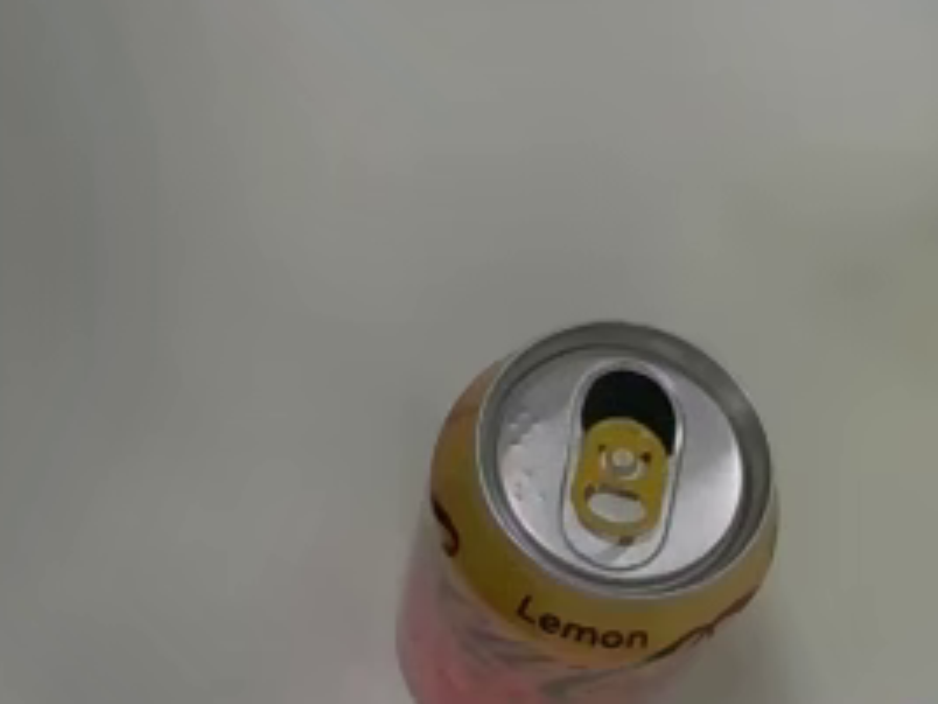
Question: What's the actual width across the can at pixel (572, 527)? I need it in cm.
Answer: Maybe 6 cm.

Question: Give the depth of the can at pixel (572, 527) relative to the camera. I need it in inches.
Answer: That's 10 in.

